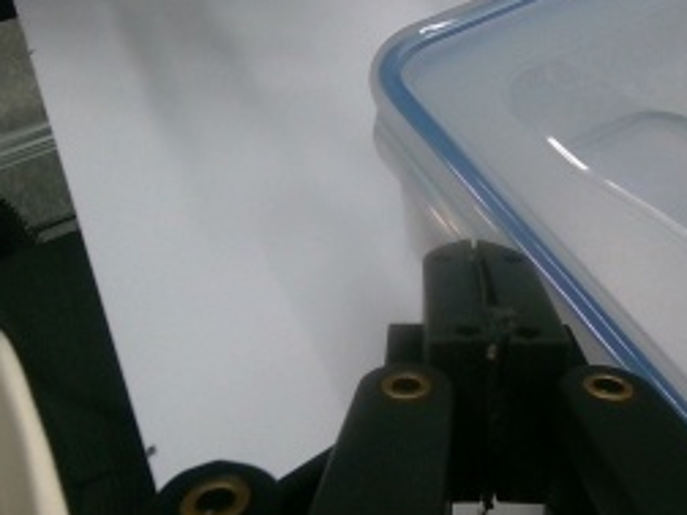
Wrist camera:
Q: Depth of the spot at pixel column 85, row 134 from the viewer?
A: 23.4cm
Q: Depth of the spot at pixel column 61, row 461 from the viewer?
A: 21.2cm
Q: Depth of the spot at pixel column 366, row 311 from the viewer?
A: 17.3cm
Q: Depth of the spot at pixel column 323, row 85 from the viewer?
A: 23.3cm
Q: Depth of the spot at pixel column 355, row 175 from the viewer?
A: 20.4cm
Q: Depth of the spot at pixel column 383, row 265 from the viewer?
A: 18.2cm
